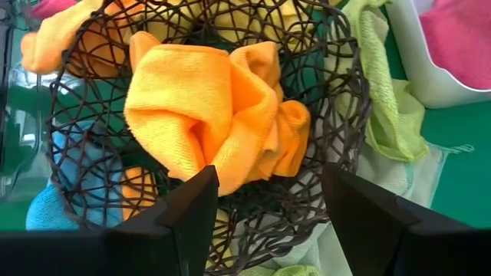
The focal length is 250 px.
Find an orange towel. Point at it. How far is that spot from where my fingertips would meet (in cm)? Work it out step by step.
Where the fingertips would meet: pixel (269, 179), depth ≈ 10.9 cm
Orange towel: pixel (208, 108), depth ≈ 20.0 cm
Forward = object depth - fingertip depth = 20.0 - 10.9 = 9.1 cm
Right of the fingertips ≈ -4.0 cm
Down from the fingertips ≈ -4.2 cm
Total distance = √(forward² + right² + down²) = √(9.1² + (-4.0)² + (-4.2)²) = 10.8 cm
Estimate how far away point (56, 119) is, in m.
0.258
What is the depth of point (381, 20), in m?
0.230
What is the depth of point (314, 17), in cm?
26.3
